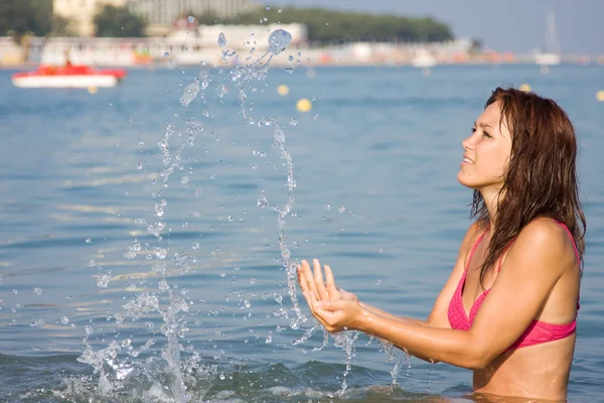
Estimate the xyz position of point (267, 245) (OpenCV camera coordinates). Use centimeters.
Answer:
(-35, 45, 1535)

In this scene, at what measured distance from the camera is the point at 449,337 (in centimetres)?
561

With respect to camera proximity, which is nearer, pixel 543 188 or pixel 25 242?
pixel 543 188

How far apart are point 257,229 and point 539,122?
11.3 m

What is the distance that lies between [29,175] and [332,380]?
54.9ft

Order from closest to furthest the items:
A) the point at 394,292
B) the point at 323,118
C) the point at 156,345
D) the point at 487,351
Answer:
the point at 487,351 < the point at 156,345 < the point at 394,292 < the point at 323,118

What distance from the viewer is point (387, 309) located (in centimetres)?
1181

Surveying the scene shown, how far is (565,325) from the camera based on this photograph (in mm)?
5809

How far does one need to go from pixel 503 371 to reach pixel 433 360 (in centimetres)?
42

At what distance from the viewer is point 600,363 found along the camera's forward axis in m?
9.71

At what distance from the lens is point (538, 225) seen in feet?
18.2

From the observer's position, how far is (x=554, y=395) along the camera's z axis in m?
6.03

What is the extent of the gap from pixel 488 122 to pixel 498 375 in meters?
1.05

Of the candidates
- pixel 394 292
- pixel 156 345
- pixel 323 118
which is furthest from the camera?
pixel 323 118

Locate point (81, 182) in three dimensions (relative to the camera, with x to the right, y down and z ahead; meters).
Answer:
(-3.48, -0.29, 23.67)

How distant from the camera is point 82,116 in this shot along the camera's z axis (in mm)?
51294

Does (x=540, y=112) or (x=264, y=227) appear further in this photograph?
(x=264, y=227)

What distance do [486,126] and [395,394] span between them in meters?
2.80

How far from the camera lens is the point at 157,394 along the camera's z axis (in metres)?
8.15

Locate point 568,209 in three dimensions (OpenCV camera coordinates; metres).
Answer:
(1.02, 0.03, 5.76)

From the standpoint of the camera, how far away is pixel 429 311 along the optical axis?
38.6 feet

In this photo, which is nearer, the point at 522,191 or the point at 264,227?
the point at 522,191

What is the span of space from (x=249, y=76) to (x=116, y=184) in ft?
45.7
